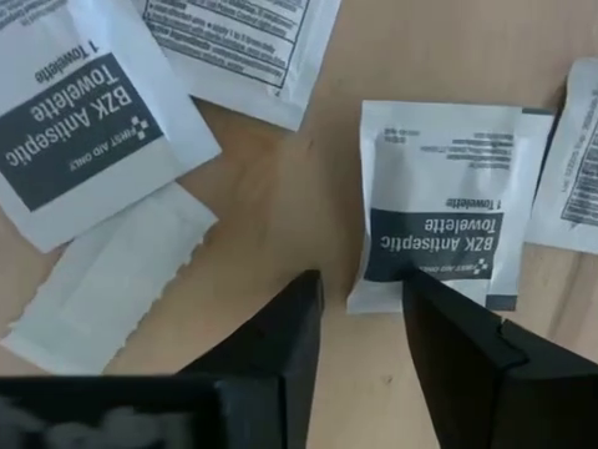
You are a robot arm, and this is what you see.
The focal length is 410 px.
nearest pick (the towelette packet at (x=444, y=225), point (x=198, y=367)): point (x=198, y=367)
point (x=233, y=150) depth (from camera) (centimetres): 9.9
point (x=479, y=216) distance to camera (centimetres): 10.4
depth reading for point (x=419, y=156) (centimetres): 10.0
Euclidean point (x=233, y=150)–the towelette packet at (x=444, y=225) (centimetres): 5.7
